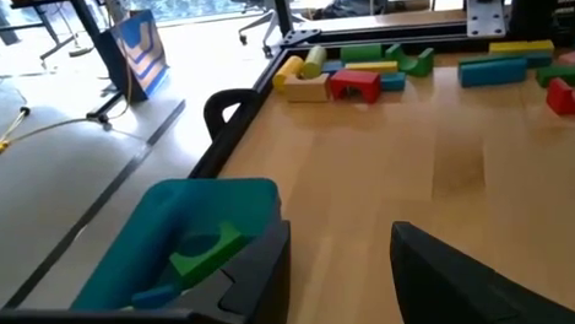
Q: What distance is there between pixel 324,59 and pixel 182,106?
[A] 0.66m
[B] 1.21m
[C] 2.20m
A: [C] 2.20m
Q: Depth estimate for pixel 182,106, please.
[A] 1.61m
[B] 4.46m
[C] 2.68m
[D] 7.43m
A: [C] 2.68m
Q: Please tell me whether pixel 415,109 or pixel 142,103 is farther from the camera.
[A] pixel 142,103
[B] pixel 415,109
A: [A] pixel 142,103
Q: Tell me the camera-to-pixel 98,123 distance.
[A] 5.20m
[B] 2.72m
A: [B] 2.72m
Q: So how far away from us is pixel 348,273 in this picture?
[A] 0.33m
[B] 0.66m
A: [A] 0.33m
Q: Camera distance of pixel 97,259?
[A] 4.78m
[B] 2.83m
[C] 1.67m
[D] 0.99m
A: [C] 1.67m
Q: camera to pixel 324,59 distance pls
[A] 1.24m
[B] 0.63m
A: [B] 0.63m
